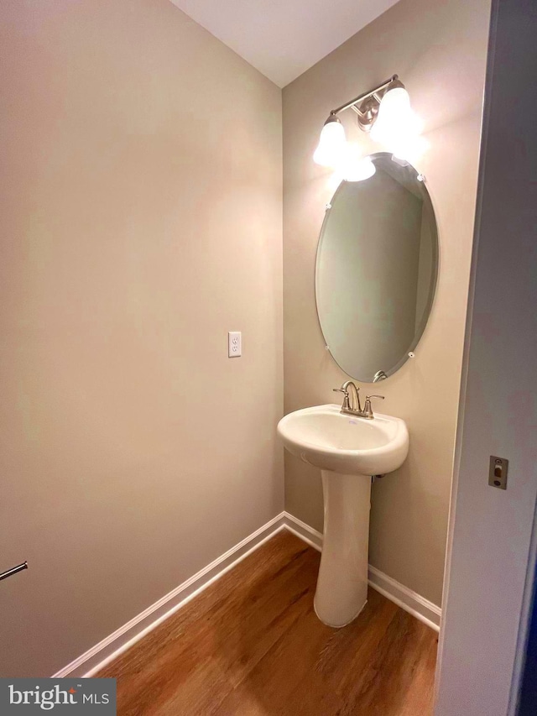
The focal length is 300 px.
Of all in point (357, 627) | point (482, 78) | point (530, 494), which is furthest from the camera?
point (357, 627)

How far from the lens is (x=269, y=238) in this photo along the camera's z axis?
1.59 meters

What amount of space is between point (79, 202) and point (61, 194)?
48mm

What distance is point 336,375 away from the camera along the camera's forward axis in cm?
150

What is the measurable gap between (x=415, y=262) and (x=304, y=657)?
1609 millimetres

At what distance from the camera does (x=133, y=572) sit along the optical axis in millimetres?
1206

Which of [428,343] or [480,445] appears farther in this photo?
[428,343]

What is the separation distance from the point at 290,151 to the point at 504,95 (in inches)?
48.5

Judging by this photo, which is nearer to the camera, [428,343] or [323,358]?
[428,343]

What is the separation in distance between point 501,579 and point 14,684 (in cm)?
141

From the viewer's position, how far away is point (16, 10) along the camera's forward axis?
2.69ft

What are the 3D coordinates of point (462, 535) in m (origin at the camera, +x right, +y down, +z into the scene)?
(0.41, 0.38, 0.63)

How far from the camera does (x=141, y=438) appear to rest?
1183mm

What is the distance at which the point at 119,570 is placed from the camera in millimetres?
1164

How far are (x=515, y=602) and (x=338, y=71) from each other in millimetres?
1906

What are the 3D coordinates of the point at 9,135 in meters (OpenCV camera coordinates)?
(-0.72, -0.62, 0.83)

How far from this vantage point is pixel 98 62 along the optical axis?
974 millimetres

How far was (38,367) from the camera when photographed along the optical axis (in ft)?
3.04

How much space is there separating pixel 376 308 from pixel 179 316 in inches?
34.5

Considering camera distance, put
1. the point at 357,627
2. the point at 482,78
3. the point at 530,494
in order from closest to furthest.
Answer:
the point at 530,494 < the point at 482,78 < the point at 357,627

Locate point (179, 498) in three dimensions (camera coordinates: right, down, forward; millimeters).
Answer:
(-393, 621, 1330)

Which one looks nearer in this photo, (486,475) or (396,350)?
(486,475)

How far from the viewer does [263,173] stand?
60.0 inches
